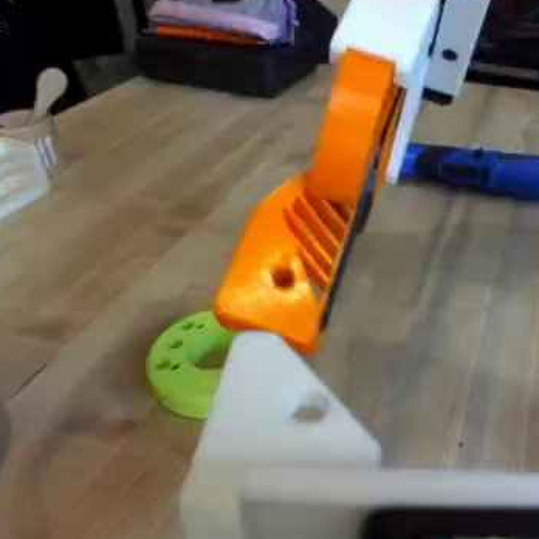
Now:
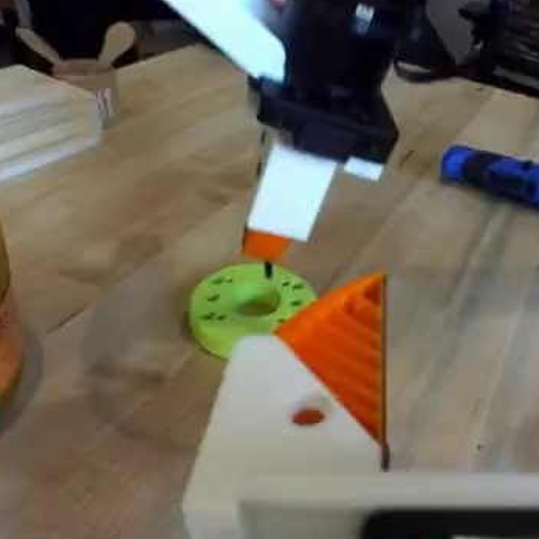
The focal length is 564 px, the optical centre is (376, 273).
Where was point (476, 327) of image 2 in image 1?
[446, 323]
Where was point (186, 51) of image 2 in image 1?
[126, 86]
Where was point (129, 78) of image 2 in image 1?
[68, 122]
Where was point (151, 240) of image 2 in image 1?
[108, 285]
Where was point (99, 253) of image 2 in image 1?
[56, 305]
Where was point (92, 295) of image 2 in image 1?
[53, 349]
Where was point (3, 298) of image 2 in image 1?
out of view
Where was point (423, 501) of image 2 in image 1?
on the gripper
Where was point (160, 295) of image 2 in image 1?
[123, 339]
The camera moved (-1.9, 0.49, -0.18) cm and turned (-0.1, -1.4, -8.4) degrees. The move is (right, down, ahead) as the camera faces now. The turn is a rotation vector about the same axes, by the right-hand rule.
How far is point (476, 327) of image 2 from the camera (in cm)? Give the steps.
Same point in image 1: (446, 323)
Lens distortion: small
Without the rotation = (446, 323) rotated by (0.1, 1.4, 8.4) degrees = (452, 333)
Shift in x = 452 − 476 = -24 px
Pixels from centre = 452 − 376 = 76 px
Depth = (focal length × move right − pixels from centre × move ahead) ÷ shift = (564 × (-1.9) − 76 × (-0.18)) ÷ (-24) = (-1071.6 − (-13.68)) ÷ (-24) = -1057.92 ÷ (-24) = 44.1 cm
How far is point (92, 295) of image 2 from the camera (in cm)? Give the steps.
Same point in image 1: (53, 349)
Lens distortion: small
Without the rotation = (53, 349) rotated by (0.1, 1.4, 8.4) degrees = (64, 301)
Shift in x = 64 − 92 = -28 px
Pixels from centre = 64 − 376 = -312 px
Depth = (focal length × move right − pixels from centre × move ahead) ÷ shift = (564 × (-1.9) − (-312) × (-0.18)) ÷ (-28) = (-1071.6 − 56.16) ÷ (-28) = -1127.76 ÷ (-28) = 40.3 cm
